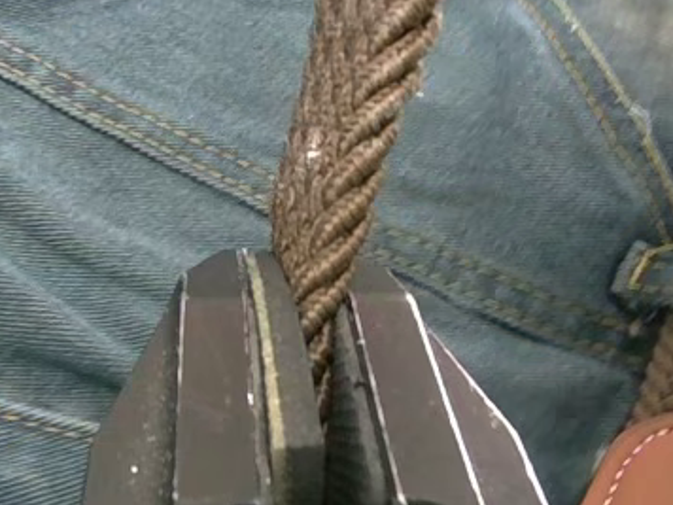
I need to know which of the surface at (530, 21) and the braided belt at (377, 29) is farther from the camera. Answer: the surface at (530, 21)
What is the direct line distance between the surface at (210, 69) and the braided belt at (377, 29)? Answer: around 12.4 centimeters
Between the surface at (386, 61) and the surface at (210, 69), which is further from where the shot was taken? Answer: the surface at (210, 69)
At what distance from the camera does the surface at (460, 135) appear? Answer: around 18.8 centimeters
